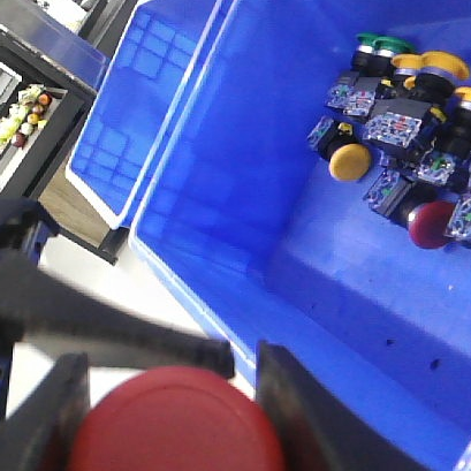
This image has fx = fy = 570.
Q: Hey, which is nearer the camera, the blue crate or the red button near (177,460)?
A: red button
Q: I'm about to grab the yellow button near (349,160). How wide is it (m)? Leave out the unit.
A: 0.037
